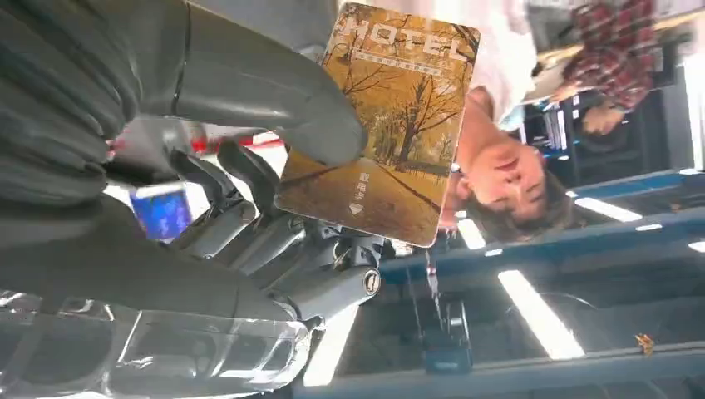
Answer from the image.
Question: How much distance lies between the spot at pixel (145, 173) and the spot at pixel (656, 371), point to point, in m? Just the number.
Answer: 2.72

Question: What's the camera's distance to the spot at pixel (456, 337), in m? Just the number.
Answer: 2.08

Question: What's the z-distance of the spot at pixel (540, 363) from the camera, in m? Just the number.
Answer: 2.15

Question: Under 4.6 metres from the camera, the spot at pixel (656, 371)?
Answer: Yep

